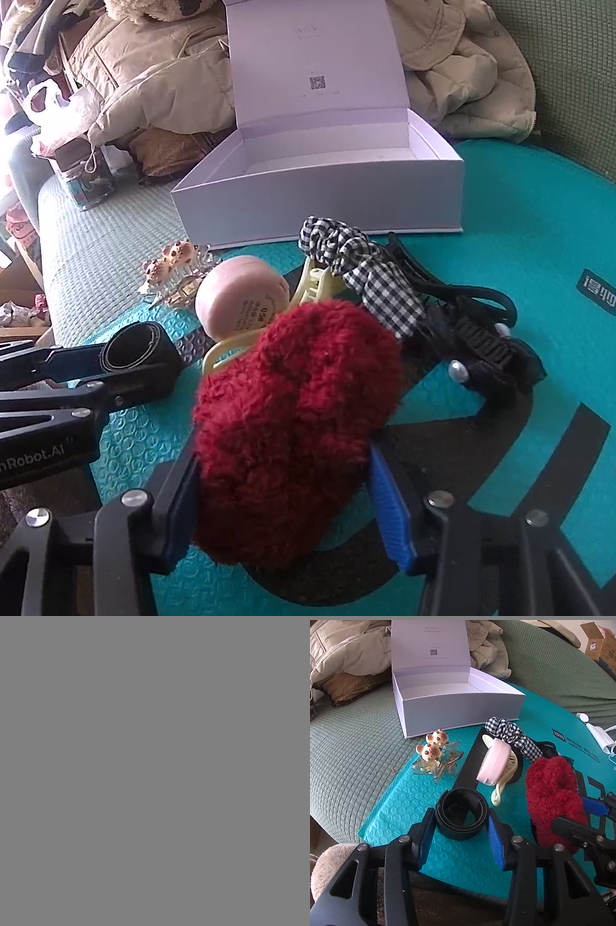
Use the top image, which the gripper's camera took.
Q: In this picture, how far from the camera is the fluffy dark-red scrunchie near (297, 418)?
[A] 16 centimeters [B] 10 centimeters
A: B
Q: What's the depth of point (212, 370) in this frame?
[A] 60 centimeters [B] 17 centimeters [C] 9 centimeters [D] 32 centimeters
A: B
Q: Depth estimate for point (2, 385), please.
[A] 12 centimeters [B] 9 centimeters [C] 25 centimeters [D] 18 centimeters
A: A
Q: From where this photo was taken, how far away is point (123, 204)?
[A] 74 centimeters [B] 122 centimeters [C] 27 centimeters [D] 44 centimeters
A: D
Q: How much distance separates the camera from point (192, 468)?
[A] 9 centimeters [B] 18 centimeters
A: A
